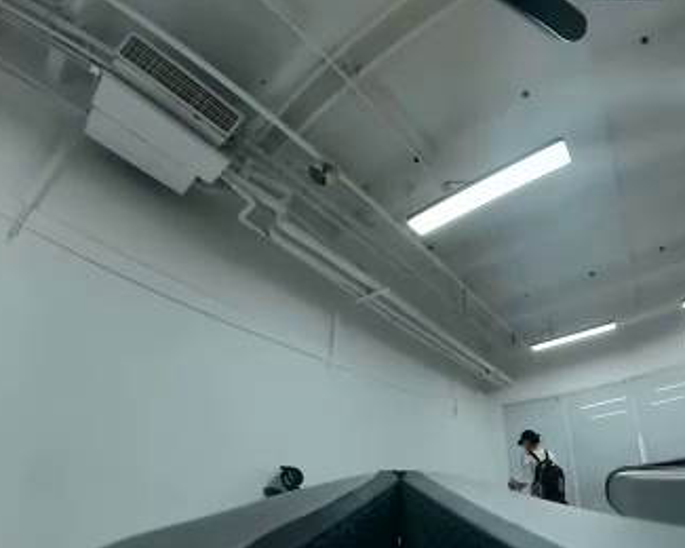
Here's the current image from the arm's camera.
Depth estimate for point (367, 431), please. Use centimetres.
approx. 228.4 cm
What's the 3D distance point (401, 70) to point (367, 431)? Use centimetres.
approx. 249.2 cm
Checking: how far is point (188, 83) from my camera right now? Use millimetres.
approx. 1446 mm
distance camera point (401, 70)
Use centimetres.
approx. 173.9 cm
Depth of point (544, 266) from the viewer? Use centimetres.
approx. 280.2 cm
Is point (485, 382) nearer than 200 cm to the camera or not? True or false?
false
